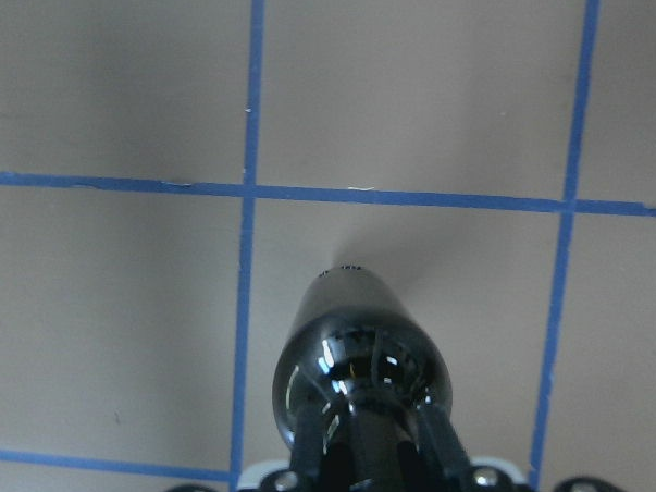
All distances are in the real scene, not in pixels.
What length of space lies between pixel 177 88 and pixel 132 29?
5.6cm

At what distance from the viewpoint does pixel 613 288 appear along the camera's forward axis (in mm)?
377

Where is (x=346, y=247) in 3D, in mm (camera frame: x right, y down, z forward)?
(14, 1, 392)

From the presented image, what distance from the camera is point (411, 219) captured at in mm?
385

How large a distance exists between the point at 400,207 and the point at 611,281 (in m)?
0.169

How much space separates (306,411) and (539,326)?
0.286 m

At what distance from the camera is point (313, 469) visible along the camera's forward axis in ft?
0.395

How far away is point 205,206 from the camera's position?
1.308 ft

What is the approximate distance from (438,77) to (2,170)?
354 mm

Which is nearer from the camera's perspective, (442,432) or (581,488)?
(581,488)

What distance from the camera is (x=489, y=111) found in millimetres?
371

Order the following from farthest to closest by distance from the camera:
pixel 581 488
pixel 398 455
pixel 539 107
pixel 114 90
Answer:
1. pixel 114 90
2. pixel 539 107
3. pixel 398 455
4. pixel 581 488

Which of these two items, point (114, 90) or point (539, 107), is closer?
point (539, 107)

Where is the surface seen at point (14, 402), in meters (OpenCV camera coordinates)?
(-0.268, 0.134, 0.433)

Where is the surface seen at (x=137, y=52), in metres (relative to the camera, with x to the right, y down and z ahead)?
(-0.147, -0.149, 0.390)

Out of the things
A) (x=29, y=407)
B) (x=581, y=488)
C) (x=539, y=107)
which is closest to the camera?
(x=581, y=488)

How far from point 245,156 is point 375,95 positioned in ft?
0.361

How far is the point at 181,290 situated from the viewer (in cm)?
40.8

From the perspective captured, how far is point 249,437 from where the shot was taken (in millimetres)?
417

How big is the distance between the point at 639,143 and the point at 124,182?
0.393m

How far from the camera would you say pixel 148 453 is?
427 millimetres

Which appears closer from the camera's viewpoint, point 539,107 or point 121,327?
point 539,107

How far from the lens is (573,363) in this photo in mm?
386
